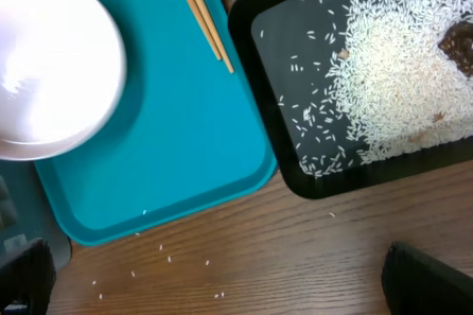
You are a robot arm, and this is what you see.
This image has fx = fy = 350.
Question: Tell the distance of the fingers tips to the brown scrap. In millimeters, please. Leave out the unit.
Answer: 269

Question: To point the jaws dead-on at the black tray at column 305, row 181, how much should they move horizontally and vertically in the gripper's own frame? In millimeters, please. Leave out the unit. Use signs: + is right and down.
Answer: +84, +107

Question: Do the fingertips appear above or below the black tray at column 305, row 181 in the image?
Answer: Below

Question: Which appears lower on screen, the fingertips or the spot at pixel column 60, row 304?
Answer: The spot at pixel column 60, row 304

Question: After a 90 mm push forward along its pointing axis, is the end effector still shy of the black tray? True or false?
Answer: True

